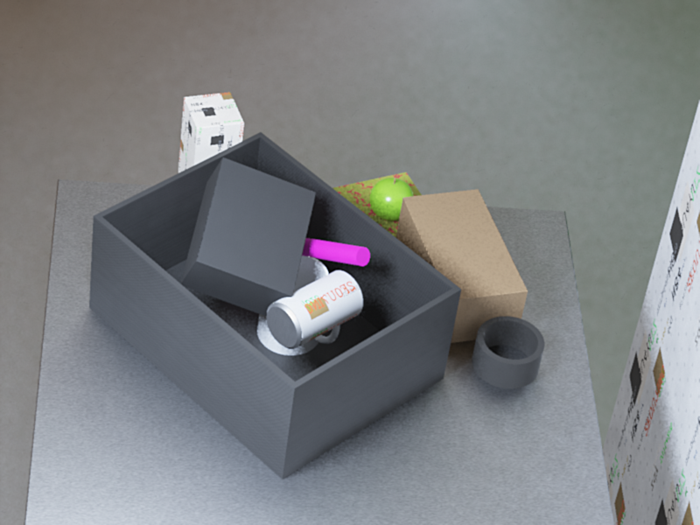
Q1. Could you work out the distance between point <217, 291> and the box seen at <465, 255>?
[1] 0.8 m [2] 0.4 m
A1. [2] 0.4 m

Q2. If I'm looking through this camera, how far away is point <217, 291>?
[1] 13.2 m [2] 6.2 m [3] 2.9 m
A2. [3] 2.9 m

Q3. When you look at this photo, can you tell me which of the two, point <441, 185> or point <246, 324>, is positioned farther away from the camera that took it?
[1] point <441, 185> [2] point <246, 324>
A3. [1] point <441, 185>

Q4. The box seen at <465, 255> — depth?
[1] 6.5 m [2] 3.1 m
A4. [2] 3.1 m

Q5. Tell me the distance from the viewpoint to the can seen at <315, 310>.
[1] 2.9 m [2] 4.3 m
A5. [1] 2.9 m

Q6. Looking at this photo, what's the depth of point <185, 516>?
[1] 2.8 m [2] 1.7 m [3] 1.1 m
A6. [1] 2.8 m

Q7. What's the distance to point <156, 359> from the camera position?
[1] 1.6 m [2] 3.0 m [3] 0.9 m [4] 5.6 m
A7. [2] 3.0 m

